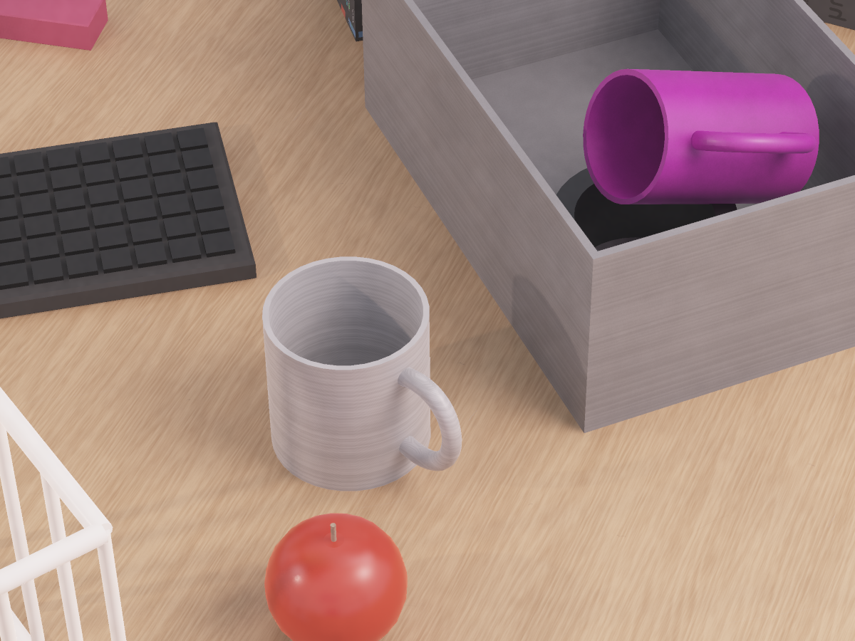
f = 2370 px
What does the mug at (x=356, y=403) measure across? (in millimetres) 84
